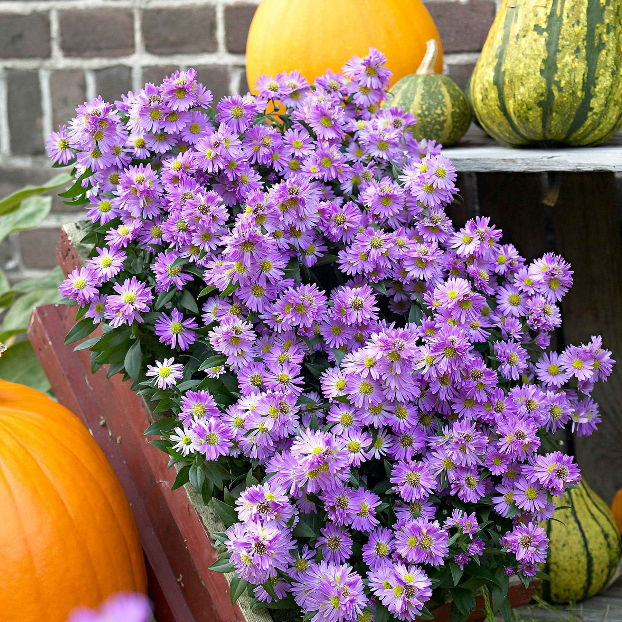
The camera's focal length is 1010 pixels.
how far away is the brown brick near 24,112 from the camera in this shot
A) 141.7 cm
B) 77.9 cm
A
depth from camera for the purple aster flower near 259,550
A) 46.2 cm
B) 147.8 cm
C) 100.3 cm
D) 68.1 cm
D
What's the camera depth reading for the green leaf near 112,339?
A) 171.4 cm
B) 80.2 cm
B
